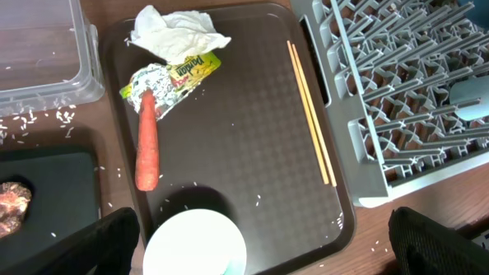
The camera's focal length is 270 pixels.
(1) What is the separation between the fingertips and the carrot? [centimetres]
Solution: Around 28.5 cm.
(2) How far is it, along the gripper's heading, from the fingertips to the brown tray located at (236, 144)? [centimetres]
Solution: Around 27.2 cm.
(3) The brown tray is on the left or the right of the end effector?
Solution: Left.
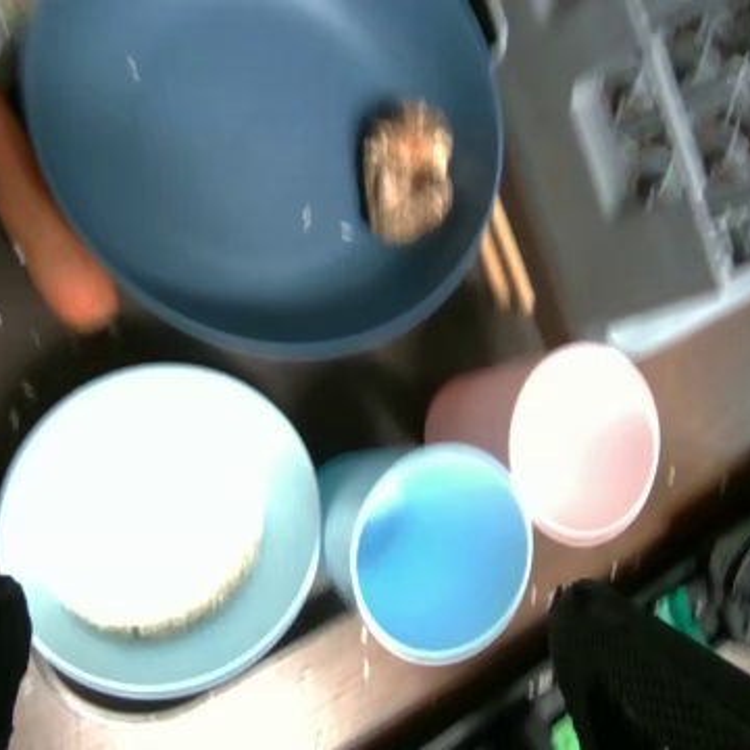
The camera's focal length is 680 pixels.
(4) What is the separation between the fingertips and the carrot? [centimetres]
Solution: Around 19.5 cm.
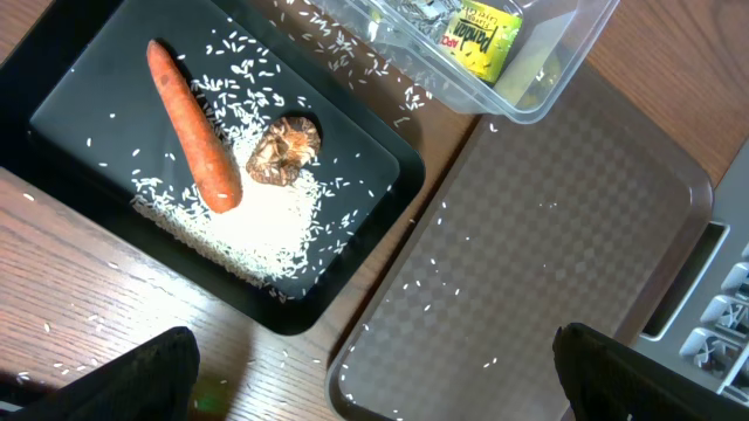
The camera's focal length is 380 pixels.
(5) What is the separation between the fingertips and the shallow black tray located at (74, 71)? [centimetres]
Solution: Around 31.9 cm.
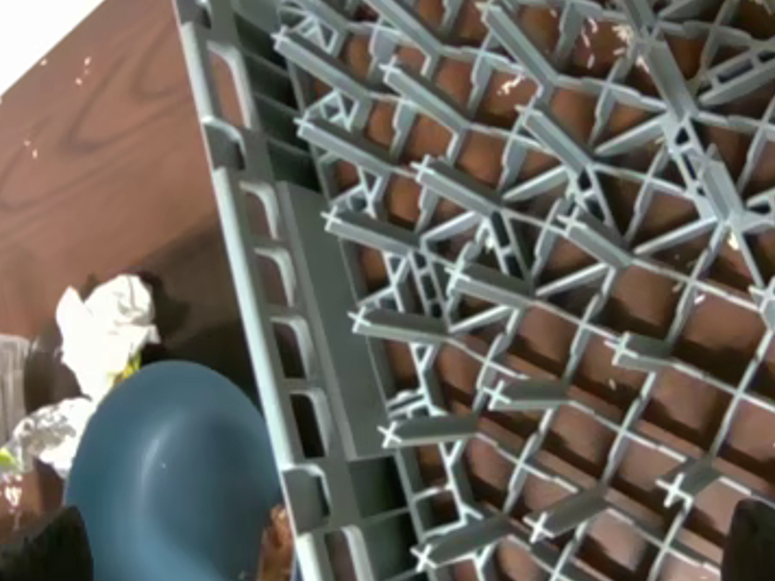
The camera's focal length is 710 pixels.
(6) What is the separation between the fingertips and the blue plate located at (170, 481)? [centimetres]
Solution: Around 43.9 cm.
